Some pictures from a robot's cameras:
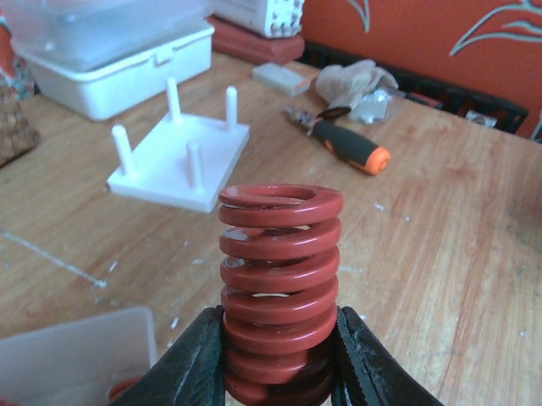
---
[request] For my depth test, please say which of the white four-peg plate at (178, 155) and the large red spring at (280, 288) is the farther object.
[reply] the white four-peg plate
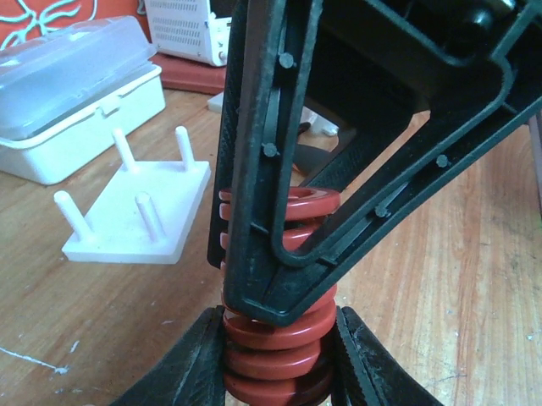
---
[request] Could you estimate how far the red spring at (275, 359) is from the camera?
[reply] 2.9 in
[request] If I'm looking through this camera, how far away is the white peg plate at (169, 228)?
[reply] 13.7 in
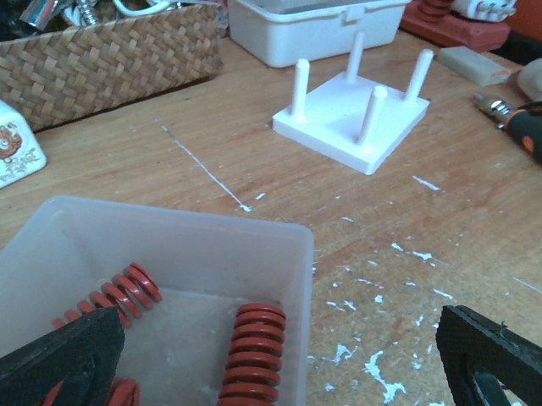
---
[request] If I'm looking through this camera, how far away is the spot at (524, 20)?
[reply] 23.1 in
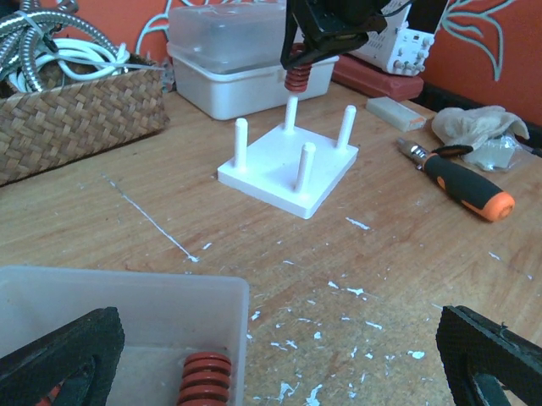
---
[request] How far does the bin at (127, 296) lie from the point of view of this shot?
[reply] 7.8 in
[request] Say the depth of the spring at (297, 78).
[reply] 15.7 in
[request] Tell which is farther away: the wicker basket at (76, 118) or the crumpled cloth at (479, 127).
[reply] the crumpled cloth
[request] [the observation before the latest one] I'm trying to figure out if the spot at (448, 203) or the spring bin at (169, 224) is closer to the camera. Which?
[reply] the spring bin at (169, 224)
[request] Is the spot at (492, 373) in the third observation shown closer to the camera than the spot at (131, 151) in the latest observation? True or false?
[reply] true
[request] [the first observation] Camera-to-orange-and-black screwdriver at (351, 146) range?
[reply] 16.5 in
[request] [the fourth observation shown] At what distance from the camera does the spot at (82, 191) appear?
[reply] 13.7 in
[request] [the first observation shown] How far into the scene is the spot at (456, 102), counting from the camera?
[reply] 23.3 in
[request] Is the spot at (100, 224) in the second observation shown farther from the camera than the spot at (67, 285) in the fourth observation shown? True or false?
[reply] true
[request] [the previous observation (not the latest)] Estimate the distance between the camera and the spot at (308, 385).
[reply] 7.3 in
